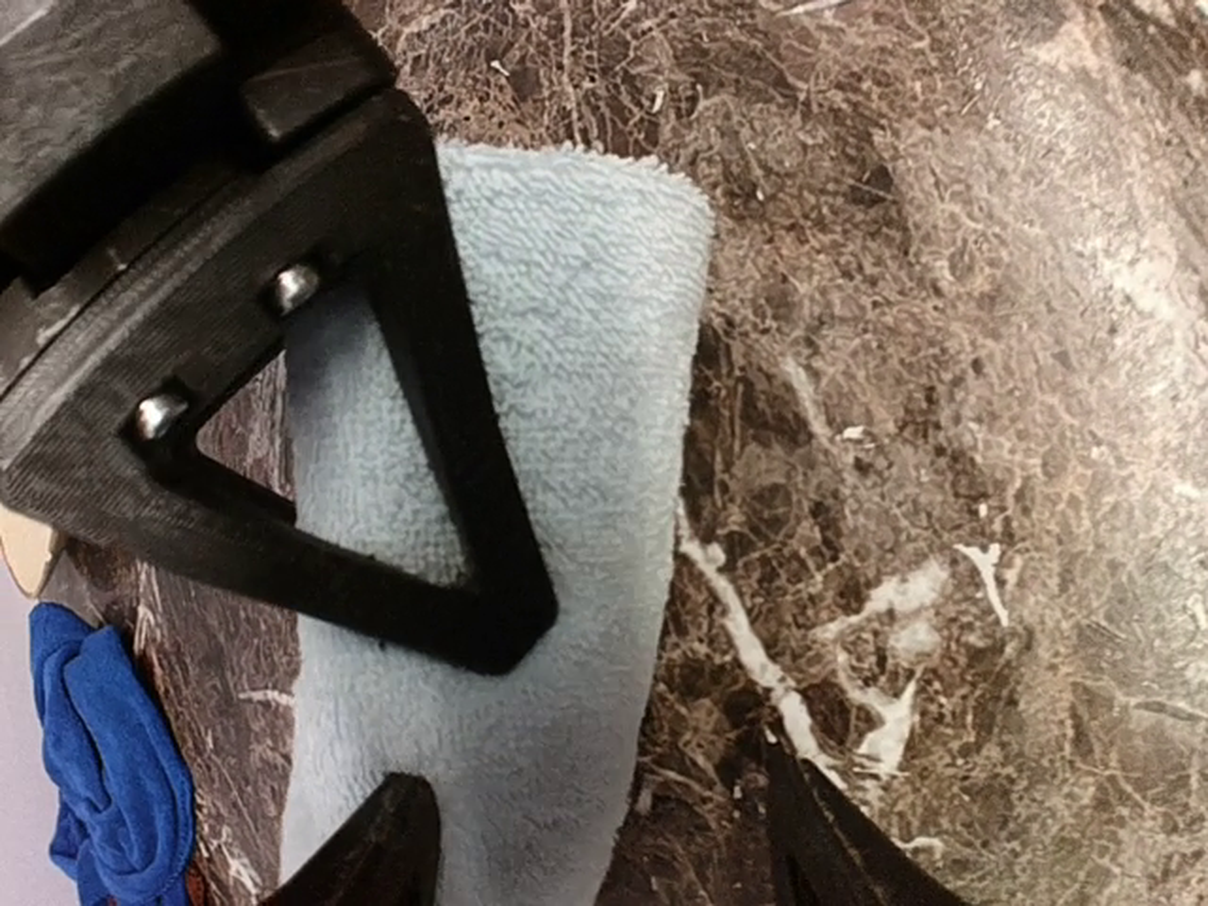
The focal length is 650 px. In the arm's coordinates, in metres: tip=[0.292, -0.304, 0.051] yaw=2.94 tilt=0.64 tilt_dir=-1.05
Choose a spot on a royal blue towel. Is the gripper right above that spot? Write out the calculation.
Royal blue towel: at (123, 835)
Spot straight below the gripper: (685, 719)
Offset right in the image ≈ -0.260 m
Offset up in the image ≈ -0.116 m
Image right, in the arm's axes = (cos(yaw), sin(yaw)) = (cos(2.94), sin(2.94)) = (-0.980, 0.200)
Image up, in the arm's axes = (-sin(yaw), cos(yaw)) = (-0.200, -0.980)
Move = offset right · image right + offset up · image up = -0.260 · (-0.980, 0.200) + (-0.116) · (-0.200, -0.980) = (0.278, 0.062) m
Goal = tip + move = (0.292, -0.304) + (0.278, 0.062) = (0.570, -0.242) m
Length of the move = √(0.278² + 0.062²) = 0.285 m
Lined up (within 0.02 m)? 0.285 ≥ 0.02, so no
